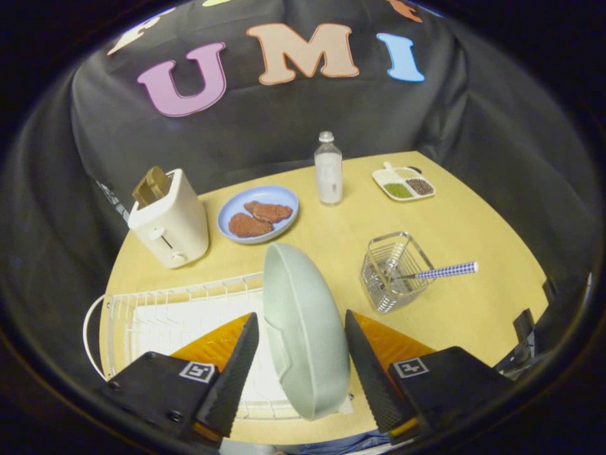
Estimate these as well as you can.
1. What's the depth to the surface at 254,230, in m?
0.450 metres
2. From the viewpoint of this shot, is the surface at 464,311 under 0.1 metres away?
no
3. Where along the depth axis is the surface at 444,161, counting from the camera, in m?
0.840 metres
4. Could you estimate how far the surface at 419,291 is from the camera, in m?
0.231 metres
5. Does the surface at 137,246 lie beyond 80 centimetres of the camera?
no
